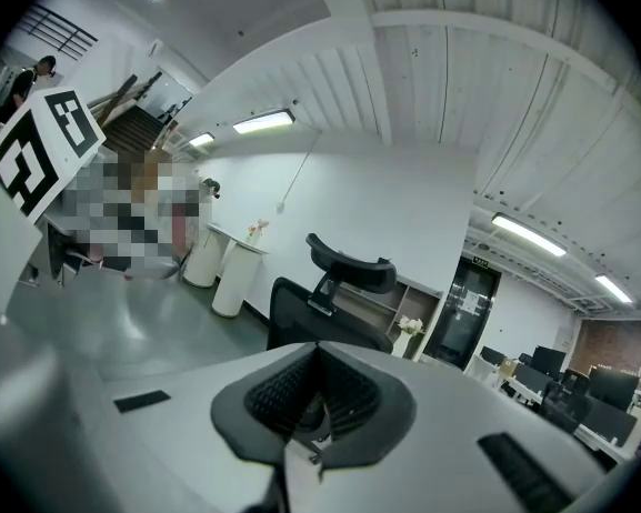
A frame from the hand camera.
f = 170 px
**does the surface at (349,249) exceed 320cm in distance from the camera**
no

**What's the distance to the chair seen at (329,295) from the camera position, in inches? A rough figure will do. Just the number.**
20

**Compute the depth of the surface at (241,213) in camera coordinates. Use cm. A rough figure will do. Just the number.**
226

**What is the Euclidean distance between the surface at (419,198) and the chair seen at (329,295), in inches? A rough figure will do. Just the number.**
56

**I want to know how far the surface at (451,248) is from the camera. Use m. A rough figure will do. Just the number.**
1.20

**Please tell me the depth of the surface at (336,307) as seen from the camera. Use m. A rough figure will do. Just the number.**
0.51

